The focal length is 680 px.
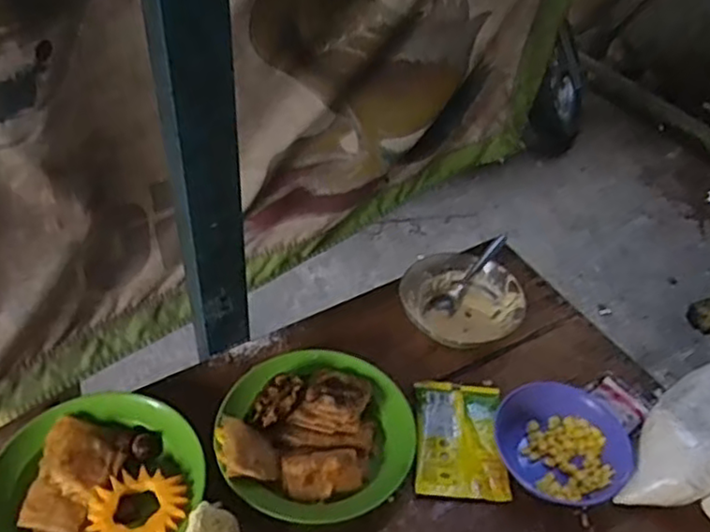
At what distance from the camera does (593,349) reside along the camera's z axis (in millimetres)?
980

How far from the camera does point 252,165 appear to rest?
3.805ft

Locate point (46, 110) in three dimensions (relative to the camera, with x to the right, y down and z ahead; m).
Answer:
(-0.363, -0.183, 0.802)

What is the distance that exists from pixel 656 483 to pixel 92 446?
63.1 cm

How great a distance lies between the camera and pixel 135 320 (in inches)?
45.58

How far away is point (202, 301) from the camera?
0.80 m

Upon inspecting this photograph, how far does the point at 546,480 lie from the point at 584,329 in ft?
0.93

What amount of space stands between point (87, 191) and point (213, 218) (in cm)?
32.9

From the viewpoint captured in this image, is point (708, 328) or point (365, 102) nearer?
point (365, 102)

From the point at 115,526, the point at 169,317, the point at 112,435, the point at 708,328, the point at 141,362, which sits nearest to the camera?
the point at 115,526

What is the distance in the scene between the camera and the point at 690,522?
2.504 ft

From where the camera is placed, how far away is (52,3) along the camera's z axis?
729 millimetres

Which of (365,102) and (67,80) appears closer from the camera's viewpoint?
(67,80)

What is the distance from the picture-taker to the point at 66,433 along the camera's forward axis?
0.75 metres

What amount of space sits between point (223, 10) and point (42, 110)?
34.6 centimetres

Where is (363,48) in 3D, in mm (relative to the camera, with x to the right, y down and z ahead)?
(15, -369, 1153)

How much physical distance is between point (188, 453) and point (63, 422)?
0.14 metres

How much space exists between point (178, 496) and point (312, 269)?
179.8 cm

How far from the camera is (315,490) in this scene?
730mm

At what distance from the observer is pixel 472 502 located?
30.03 inches

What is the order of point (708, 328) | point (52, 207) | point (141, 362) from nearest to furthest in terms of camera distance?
point (52, 207)
point (141, 362)
point (708, 328)

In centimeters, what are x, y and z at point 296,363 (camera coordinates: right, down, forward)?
(-7.3, 12.2, 85.2)

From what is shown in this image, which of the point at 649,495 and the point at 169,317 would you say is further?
the point at 169,317
